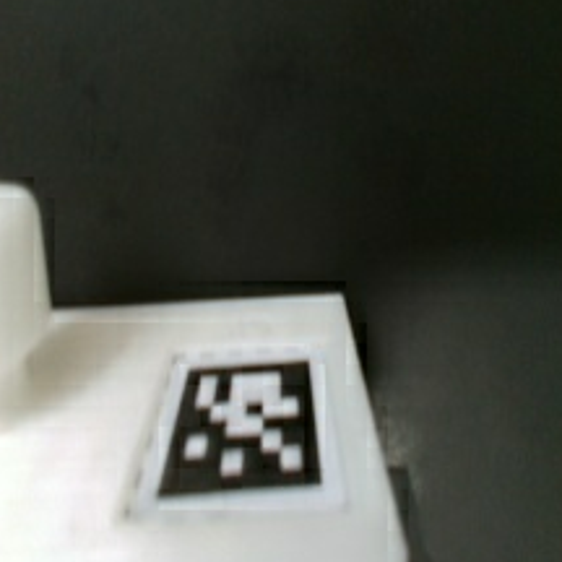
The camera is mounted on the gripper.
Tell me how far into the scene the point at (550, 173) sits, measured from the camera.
~82 millimeters
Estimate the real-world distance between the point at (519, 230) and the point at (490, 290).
~9 millimeters
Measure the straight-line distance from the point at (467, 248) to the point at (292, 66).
~42 millimeters
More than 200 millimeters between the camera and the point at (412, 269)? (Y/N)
N
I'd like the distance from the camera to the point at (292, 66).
~78 millimeters
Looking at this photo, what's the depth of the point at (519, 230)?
~84 millimeters
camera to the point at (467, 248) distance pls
~85 millimeters
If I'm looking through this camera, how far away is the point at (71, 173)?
~81 millimeters
